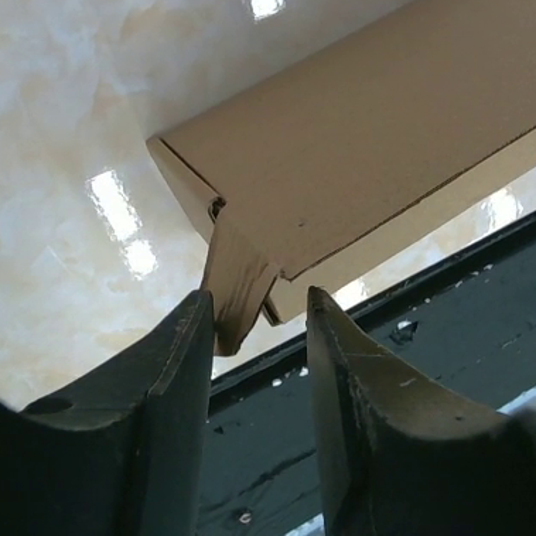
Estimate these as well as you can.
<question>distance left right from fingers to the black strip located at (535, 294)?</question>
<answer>7.2 inches right.</answer>
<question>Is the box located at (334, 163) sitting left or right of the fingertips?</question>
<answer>Right.</answer>
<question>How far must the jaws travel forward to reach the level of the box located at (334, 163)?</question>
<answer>1.6 inches.</answer>
